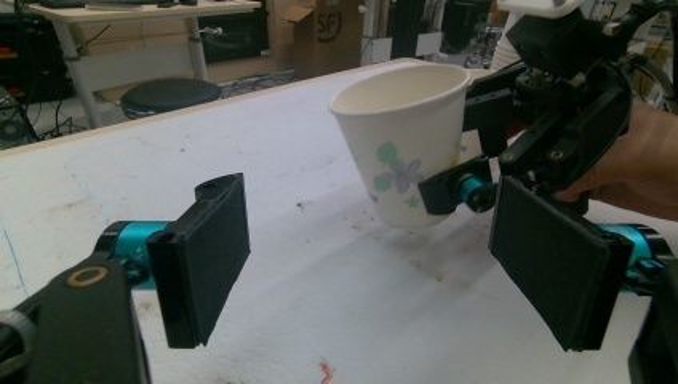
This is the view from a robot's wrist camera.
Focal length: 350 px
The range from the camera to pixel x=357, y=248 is 0.238 m.
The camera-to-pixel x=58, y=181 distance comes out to 0.294 m.
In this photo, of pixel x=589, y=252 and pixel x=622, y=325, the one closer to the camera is pixel x=589, y=252.
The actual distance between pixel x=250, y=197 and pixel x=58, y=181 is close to 0.168 m.
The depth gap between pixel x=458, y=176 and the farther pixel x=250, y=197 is 0.098 m.
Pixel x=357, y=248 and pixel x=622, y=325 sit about 0.158 m from each other.
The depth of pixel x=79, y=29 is 1.696 m.
